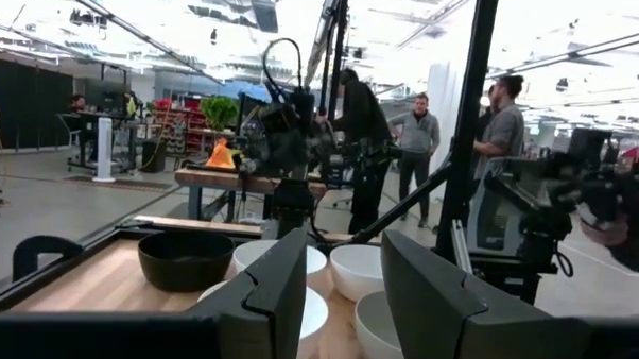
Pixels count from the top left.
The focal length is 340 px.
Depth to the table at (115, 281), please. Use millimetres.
550 millimetres or so.

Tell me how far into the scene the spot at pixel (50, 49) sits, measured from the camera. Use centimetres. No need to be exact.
Close to 508 centimetres.

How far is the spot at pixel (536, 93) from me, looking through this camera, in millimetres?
Somewhere near 4585 millimetres.

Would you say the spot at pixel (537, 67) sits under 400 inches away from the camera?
Yes

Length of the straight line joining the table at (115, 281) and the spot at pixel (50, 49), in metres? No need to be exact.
I get 6.20 metres.

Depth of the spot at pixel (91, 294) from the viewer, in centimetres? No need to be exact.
About 50 centimetres.

